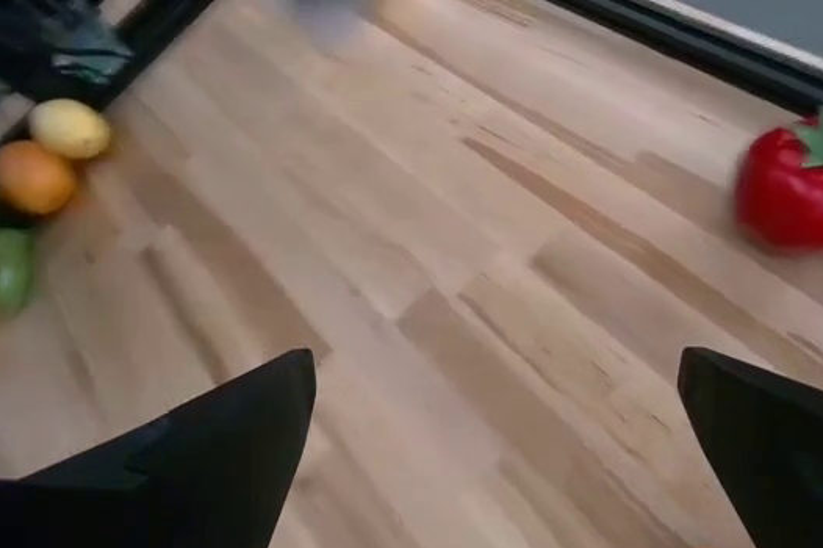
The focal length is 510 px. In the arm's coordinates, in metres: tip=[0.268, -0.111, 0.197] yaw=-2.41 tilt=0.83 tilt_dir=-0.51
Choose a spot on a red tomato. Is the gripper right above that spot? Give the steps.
Red tomato: pixel (812, 193)
Where the gripper would land: (601, 454)
Gap right in the picture ≈ 0.118 m
Gap up in the picture ≈ 0.110 m
Picture right, in the arm's axes = (cos(yaw), sin(yaw)) = (cos(-2.41), sin(-2.41)) = (-0.744, -0.668)
Picture up, in the arm's axes = (-sin(yaw), cos(yaw)) = (0.668, -0.744)
Move = gap right * picture right + gap up * picture up = 0.118 * (-0.744, -0.668) + 0.110 * (0.668, -0.744) = (-0.014, -0.161) m
New position = tip + move = (0.268, -0.111) + (-0.014, -0.161) = (0.254, -0.272) m
Length of the move = sqrt((-0.014)^2 + (-0.161)^2) = 0.162 m
Lined up (within 0.02 m)? 0.162 >= 0.02, so no
